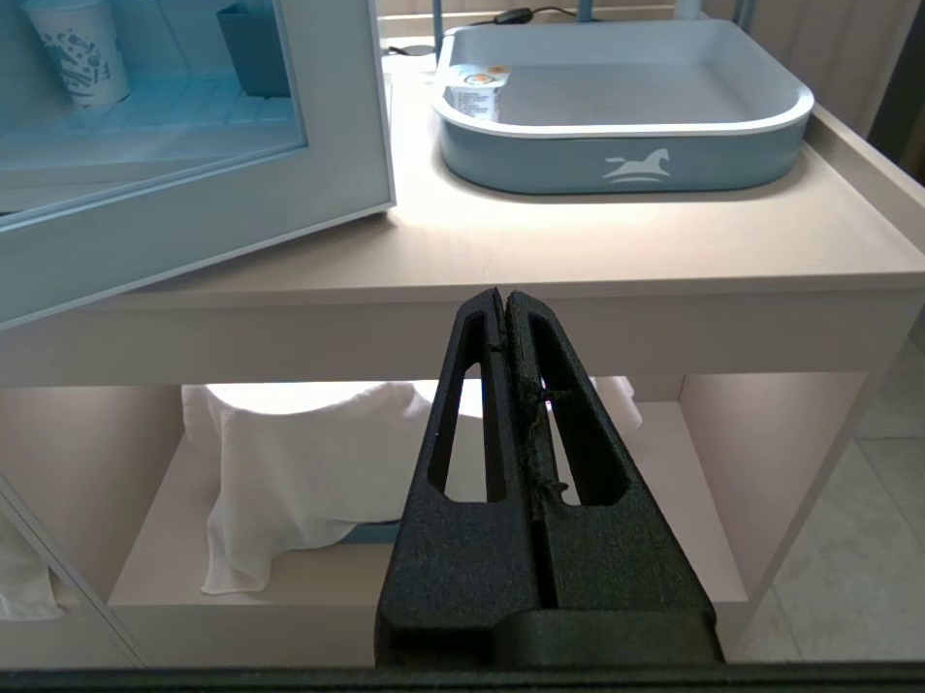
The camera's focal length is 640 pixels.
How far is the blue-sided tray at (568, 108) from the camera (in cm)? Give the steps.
Actual size ≈ 32.5 cm
Opposite edges: (437, 112), (813, 101)
Size in pixels = √((813 − 437)² + (112 − 101)²) = 376 px
Depth = focal length × actual size ÷ size in pixels = 640 × 32.5 ÷ 376 = 55.3 cm
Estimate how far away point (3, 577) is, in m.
0.797
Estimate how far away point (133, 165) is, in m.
0.522
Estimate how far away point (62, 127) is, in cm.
57.4
